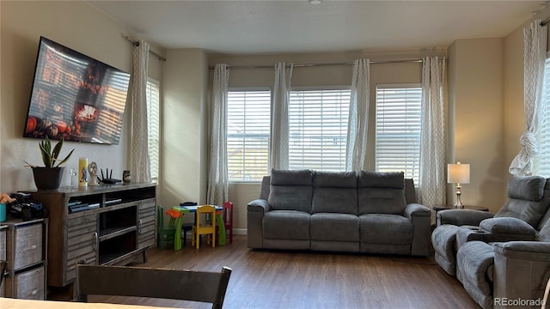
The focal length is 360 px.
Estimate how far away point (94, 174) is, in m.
3.48
